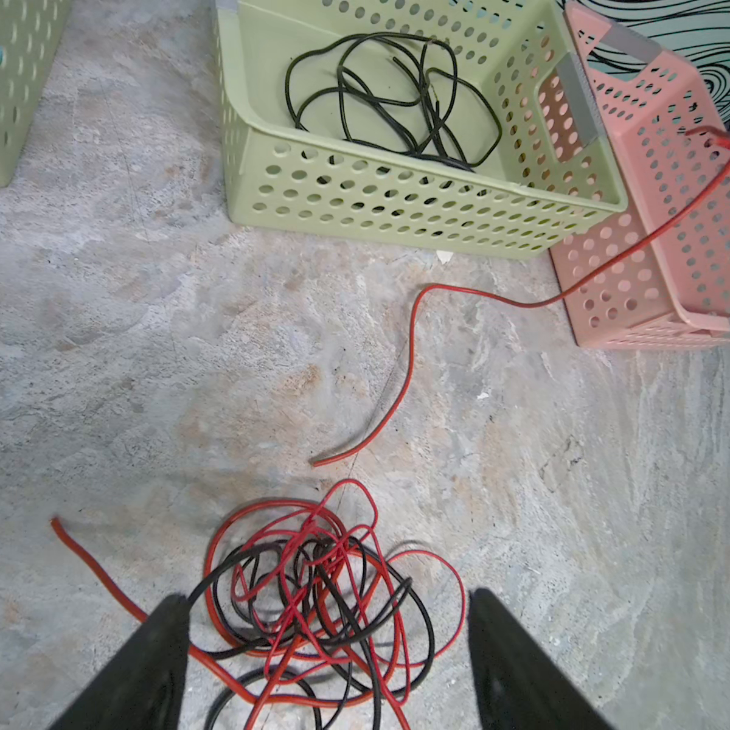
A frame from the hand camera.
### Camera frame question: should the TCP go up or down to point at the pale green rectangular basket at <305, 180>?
up

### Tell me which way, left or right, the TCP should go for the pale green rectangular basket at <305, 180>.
left

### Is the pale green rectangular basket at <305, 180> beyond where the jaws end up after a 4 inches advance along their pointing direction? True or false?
true

